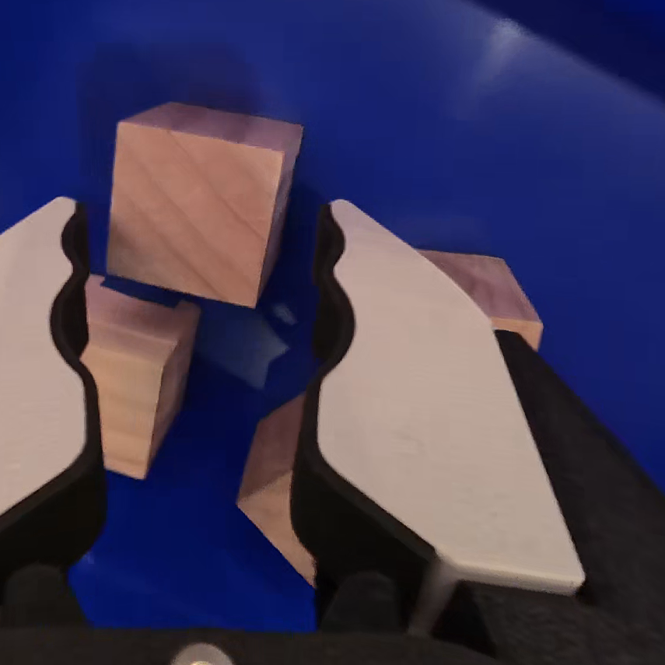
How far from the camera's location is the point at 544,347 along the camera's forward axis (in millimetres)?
194

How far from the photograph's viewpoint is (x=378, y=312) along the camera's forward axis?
9.9 cm

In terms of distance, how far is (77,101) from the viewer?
165mm

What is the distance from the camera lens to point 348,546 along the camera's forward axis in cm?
7.6

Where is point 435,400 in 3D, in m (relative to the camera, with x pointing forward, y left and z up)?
(0.087, -0.012, -0.008)

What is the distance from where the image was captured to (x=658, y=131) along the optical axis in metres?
0.17

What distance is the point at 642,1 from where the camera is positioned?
0.464 ft

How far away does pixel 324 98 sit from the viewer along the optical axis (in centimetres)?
16.3

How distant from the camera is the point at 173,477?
21.2cm

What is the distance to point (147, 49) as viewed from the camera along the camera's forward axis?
158 millimetres

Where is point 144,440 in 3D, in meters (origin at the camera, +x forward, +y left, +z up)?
(0.168, 0.052, -0.028)
